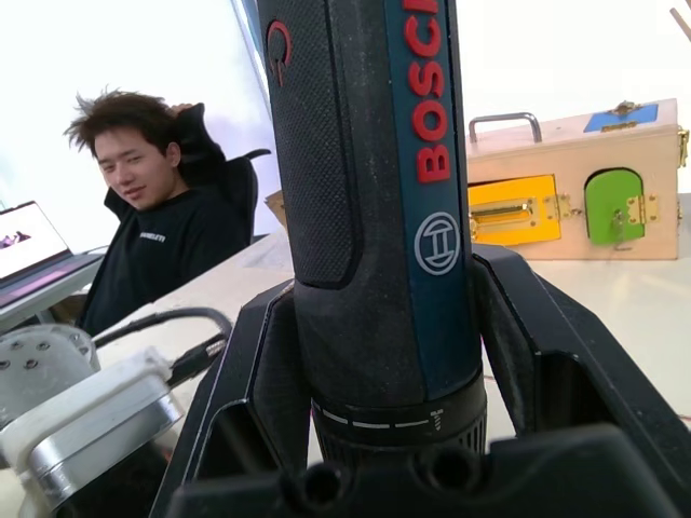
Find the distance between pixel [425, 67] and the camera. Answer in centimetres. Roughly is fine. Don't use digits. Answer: seven centimetres
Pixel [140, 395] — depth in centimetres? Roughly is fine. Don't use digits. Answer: fourteen centimetres
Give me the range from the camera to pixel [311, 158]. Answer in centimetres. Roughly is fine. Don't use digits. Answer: seven centimetres
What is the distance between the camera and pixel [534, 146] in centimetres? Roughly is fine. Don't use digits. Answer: thirty-nine centimetres
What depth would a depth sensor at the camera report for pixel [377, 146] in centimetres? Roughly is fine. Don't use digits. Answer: six centimetres
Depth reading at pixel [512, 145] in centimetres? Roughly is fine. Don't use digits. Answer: forty-one centimetres
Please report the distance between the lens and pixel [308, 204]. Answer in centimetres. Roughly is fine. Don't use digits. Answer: seven centimetres
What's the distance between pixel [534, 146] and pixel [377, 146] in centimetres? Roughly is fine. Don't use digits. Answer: thirty-seven centimetres
